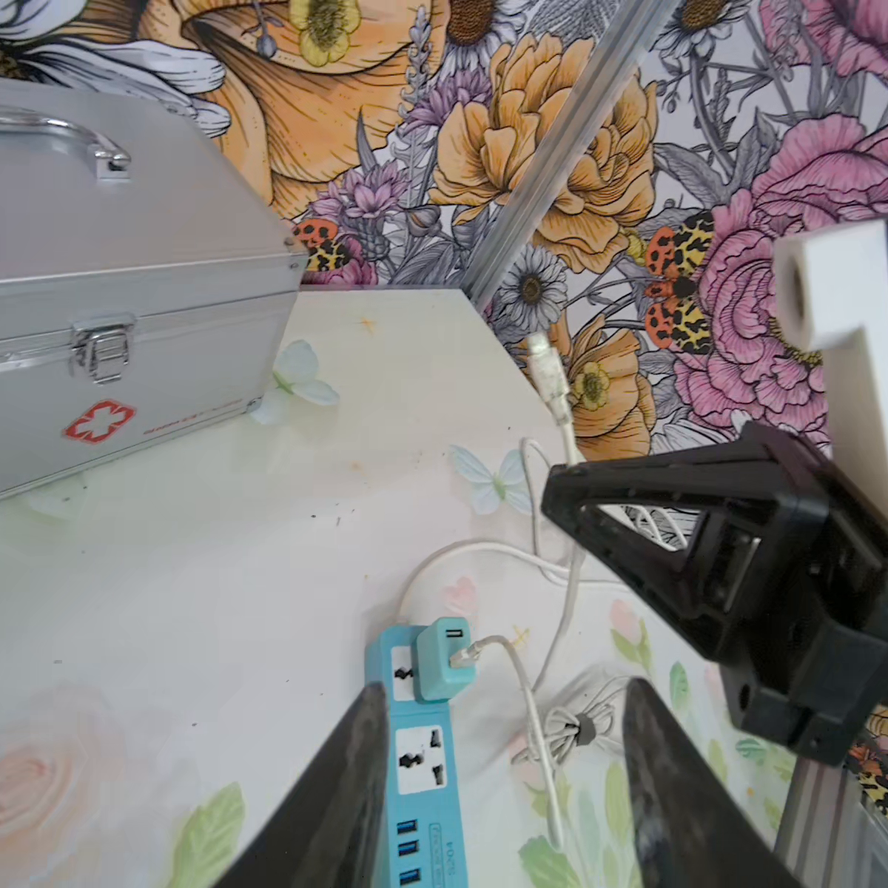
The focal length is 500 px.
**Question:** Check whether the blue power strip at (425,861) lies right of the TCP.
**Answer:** no

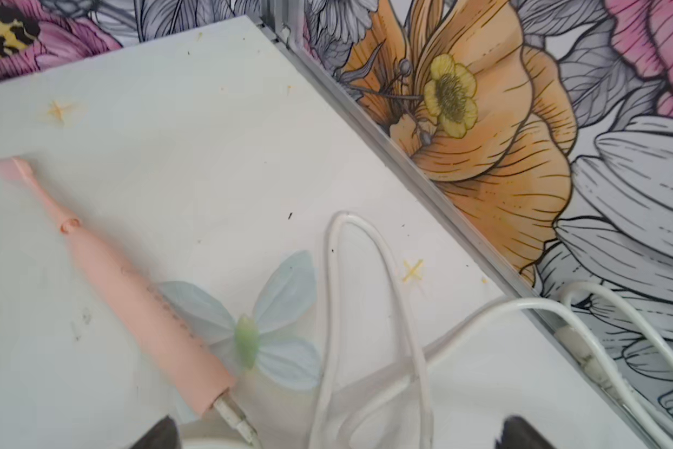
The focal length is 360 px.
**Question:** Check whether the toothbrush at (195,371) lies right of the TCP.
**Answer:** no

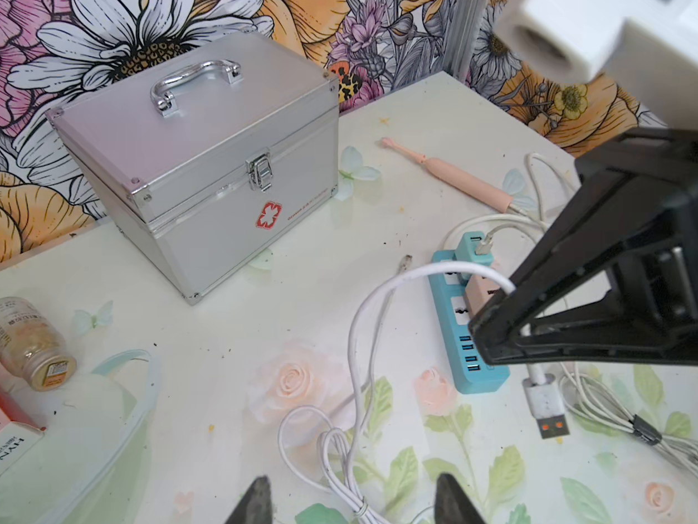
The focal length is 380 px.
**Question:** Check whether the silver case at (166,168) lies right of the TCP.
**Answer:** no

